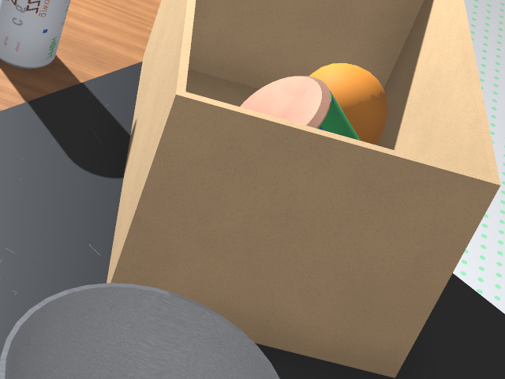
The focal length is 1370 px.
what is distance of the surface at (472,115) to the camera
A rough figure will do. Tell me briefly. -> Seen from the camera, the surface at (472,115) lies at a depth of 88 centimetres.
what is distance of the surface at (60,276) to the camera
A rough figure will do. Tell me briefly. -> Seen from the camera, the surface at (60,276) lies at a depth of 88 centimetres.
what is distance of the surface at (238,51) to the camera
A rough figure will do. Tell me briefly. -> Seen from the camera, the surface at (238,51) lies at a depth of 110 centimetres.
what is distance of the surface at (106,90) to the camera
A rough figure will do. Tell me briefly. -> Seen from the camera, the surface at (106,90) lies at a depth of 106 centimetres.
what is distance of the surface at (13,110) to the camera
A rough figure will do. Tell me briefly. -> Seen from the camera, the surface at (13,110) lies at a depth of 100 centimetres.
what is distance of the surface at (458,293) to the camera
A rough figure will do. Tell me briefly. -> Seen from the camera, the surface at (458,293) lies at a depth of 100 centimetres.
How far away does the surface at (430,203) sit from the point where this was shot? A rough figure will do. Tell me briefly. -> The distance from the camera to the surface at (430,203) is 82 centimetres.
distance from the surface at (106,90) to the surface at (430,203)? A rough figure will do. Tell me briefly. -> The 3D distance between the surface at (106,90) and the surface at (430,203) comes to 34 centimetres.
